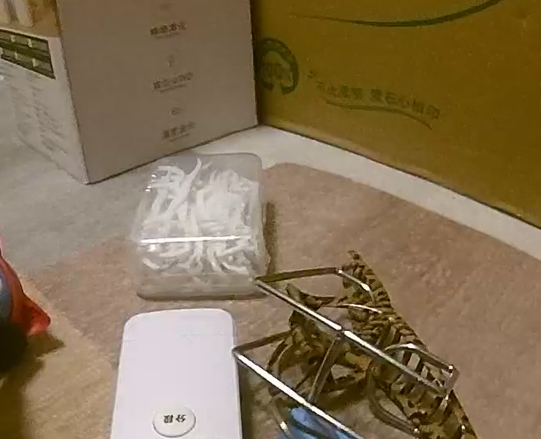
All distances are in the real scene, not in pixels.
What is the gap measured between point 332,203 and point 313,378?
139mm

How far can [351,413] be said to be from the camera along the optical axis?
19.2cm

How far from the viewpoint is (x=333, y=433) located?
16.8 centimetres

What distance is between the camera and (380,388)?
0.660ft

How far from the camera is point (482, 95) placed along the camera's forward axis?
0.293 metres

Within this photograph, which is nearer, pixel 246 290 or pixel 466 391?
pixel 466 391

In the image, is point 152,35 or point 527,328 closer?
point 527,328

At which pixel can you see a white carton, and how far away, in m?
(127, 18), 0.317 m

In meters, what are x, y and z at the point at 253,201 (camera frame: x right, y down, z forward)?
(-0.007, -0.008, 0.271)

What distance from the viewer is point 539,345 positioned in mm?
220

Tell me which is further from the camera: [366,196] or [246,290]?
[366,196]

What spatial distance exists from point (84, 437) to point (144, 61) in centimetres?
22.8

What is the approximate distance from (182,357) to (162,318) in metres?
0.017

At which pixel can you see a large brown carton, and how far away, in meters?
(530, 27), 0.258 meters

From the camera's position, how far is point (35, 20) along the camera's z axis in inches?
12.18

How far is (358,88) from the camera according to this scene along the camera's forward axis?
1.145 feet

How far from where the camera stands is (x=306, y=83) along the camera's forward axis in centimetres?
37.6

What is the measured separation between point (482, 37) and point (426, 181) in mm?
95

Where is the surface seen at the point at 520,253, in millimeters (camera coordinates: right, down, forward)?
(125, 12, 277)
